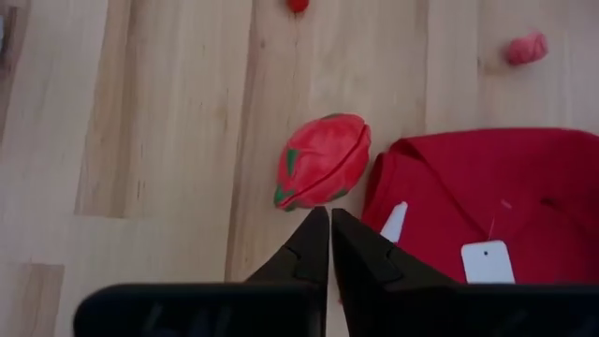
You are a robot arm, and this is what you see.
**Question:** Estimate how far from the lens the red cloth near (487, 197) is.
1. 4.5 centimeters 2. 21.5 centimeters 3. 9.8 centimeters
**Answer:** 2

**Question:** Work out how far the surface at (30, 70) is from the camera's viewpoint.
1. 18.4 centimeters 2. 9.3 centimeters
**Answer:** 1

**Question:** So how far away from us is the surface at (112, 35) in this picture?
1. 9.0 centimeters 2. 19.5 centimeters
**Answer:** 2

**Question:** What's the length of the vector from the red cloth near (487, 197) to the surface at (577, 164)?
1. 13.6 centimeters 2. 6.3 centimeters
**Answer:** 2

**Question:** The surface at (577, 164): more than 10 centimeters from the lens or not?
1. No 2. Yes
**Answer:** 2

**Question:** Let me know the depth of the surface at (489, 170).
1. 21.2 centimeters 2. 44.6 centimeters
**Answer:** 1

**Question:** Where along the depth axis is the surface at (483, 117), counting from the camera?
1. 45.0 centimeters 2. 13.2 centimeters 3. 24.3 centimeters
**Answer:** 3

